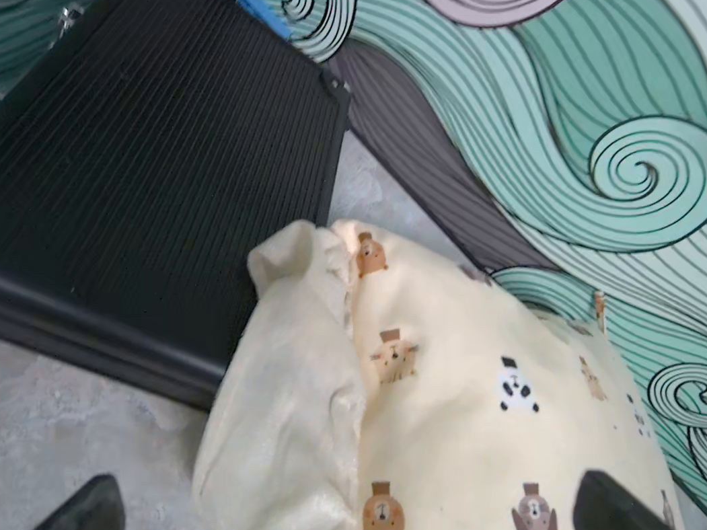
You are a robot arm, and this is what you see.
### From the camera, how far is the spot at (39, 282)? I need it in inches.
About 8.2 inches.

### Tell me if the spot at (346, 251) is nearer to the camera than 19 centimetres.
No

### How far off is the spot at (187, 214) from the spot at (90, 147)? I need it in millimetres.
Best guess: 62 millimetres.

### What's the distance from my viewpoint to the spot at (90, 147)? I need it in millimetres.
Its depth is about 248 millimetres.

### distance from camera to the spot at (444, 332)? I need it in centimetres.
About 28.0 centimetres.

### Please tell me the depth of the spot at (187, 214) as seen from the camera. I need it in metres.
Depth: 0.270 metres.

